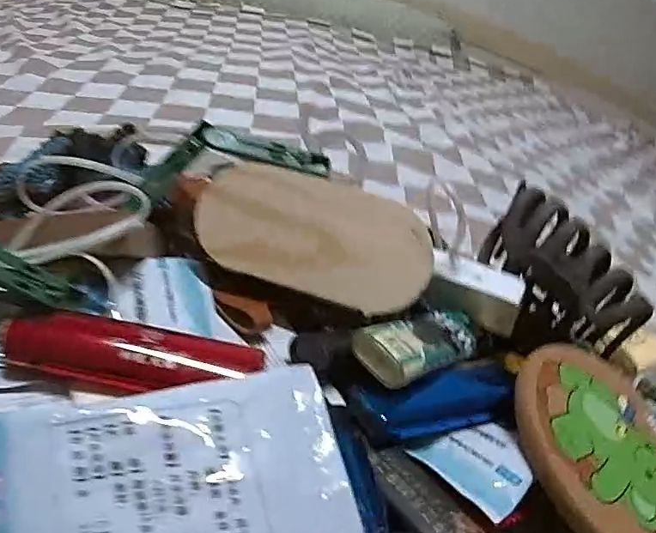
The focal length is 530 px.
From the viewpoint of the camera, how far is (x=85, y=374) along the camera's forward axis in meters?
0.140

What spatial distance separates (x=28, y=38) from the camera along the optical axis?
546mm

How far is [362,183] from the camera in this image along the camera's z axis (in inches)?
14.71

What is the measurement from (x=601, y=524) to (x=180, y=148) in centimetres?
20.4

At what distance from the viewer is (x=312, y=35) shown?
2.672ft

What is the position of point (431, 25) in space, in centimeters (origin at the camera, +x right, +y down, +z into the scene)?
(24.1, -50.6, 101.3)

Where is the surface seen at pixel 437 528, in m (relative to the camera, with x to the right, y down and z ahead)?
(0.034, 0.070, 0.133)

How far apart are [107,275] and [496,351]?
16.4 cm

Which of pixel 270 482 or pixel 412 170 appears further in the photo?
pixel 412 170

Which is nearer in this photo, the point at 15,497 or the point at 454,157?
the point at 15,497

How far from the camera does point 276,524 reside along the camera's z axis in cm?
11.7

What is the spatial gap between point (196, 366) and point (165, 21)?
0.720m

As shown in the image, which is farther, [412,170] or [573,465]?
[412,170]

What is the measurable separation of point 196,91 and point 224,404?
15.87 inches

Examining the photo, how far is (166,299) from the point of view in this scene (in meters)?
0.180

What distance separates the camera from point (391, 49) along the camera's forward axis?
89.1 cm

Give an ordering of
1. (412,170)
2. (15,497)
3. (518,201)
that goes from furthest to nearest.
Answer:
(412,170), (518,201), (15,497)

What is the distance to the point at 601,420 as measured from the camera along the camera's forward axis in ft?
0.590

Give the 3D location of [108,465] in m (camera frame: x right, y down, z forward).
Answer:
(-0.052, 0.047, 0.112)

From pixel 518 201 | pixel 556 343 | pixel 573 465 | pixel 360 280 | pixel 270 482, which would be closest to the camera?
pixel 270 482

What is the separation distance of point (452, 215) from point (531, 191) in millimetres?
123

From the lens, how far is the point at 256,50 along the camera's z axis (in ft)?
2.126

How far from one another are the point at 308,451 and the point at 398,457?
38 millimetres
